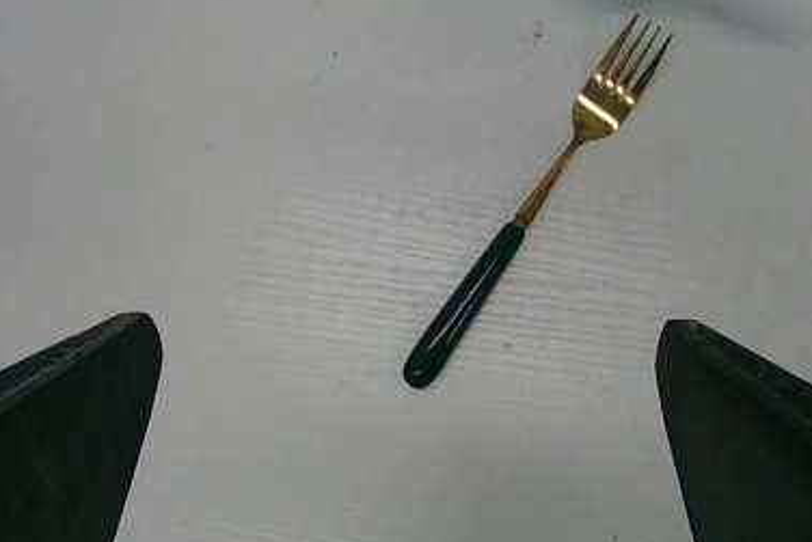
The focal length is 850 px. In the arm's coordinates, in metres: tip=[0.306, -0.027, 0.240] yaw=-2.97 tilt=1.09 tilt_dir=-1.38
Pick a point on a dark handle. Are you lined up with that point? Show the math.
Dark handle: at (443, 333)
Where the gripper would land if it went straight down: (448, 382)
Gap right in the picture ≈ -0.002 m
Gap up in the picture ≈ 0.020 m
Picture right, in the arm's axes = (cos(yaw), sin(yaw)) = (cos(-2.97), sin(-2.97)) = (-0.985, -0.171)
Picture up, in the arm's axes = (-sin(yaw), cos(yaw)) = (0.171, -0.985)
Move = gap right * picture right + gap up * picture up = -0.002 * (-0.985, -0.171) + 0.020 * (0.171, -0.985) = (0.005, -0.019) m
Target = tip + move = (0.306, -0.027) + (0.005, -0.019) = (0.311, -0.046) m
Distance to move = sqrt(0.005^2 + (-0.019)^2) = 0.01965 m
Lined up (within 0.02 m)? 0.01965 < 0.02, so yes
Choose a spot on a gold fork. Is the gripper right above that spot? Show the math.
Gold fork: at (623, 74)
Where the gripper would land if it went straight down: (448, 382)
Gap right in the picture ≈ 0.080 m
Gap up in the picture ≈ 0.136 m
Picture right, in the arm's axes = (cos(yaw), sin(yaw)) = (cos(-2.97), sin(-2.97)) = (-0.985, -0.171)
Picture up, in the arm's axes = (-sin(yaw), cos(yaw)) = (0.171, -0.985)
Move = gap right * picture right + gap up * picture up = 0.080 * (-0.985, -0.171) + 0.136 * (0.171, -0.985) = (-0.056, -0.148) m
Target = tip + move = (0.306, -0.027) + (-0.056, -0.148) = (0.250, -0.175) m
Distance to move = sqrt((-0.056)^2 + (-0.148)^2) = 0.158 m
Lined up (within 0.02 m)? 0.158 >= 0.02, so no
